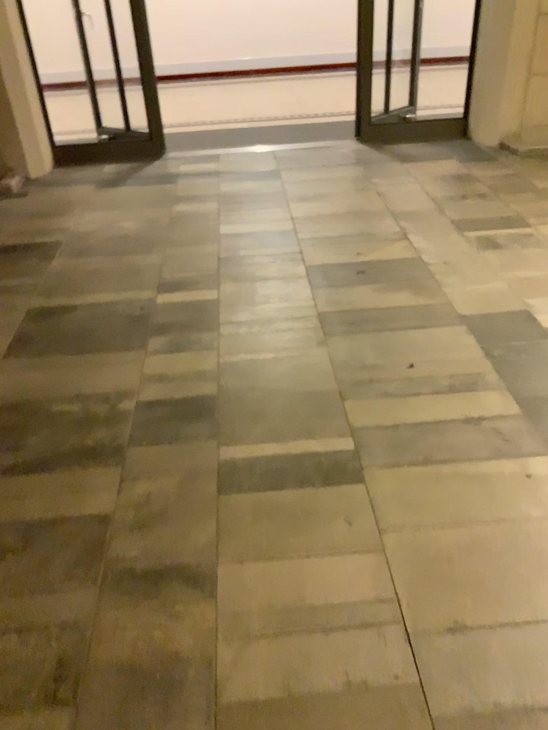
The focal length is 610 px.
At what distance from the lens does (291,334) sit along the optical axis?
8.51 ft

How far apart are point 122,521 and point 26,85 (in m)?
4.04

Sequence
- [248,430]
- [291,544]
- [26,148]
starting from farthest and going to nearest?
[26,148]
[248,430]
[291,544]

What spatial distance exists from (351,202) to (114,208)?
1.55 metres

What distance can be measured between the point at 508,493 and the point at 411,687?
69 cm

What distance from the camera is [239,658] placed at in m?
1.41

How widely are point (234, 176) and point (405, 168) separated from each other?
128 cm

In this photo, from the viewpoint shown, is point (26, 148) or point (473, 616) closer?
point (473, 616)

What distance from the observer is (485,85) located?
188 inches

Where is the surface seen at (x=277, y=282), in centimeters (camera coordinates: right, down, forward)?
(2, -37, 301)

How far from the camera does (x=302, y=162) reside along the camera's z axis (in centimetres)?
482

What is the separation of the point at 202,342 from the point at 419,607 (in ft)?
4.70

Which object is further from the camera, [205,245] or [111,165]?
[111,165]

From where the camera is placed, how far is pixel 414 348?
8.10 ft

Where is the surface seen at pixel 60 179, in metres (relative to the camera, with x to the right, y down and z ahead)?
(-1.59, -1.32, 4.55)

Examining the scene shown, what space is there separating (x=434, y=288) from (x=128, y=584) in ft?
6.46

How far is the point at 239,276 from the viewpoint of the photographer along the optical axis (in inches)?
121

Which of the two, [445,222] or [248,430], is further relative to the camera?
[445,222]

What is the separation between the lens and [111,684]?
4.48ft

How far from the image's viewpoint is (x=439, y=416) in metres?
2.11

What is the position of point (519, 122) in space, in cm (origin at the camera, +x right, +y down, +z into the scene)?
(190, -180, 470)

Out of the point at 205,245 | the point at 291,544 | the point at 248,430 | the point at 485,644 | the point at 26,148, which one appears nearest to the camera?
the point at 485,644

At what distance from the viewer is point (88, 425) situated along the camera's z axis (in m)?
2.15
